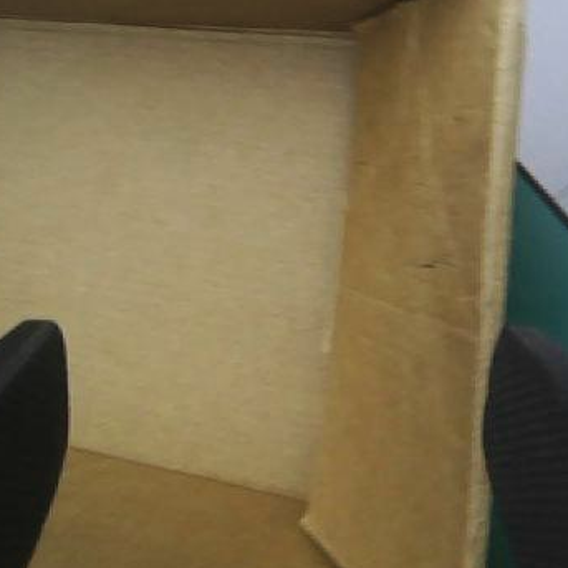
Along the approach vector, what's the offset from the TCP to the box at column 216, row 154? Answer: 0.214m along the approach axis.
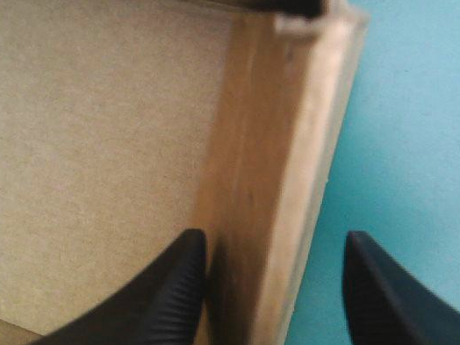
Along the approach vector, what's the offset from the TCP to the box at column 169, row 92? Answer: 0.086m along the approach axis.
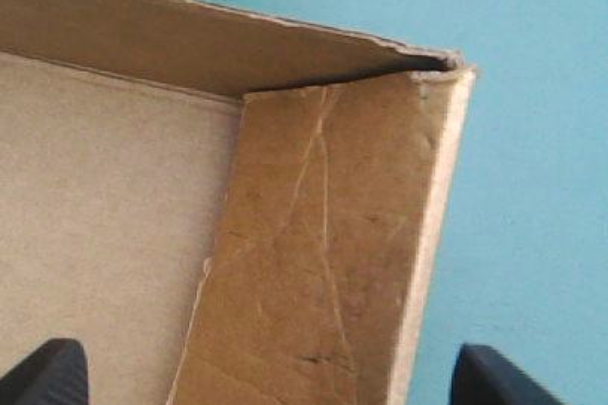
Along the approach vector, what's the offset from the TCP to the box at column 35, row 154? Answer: 0.158m along the approach axis.
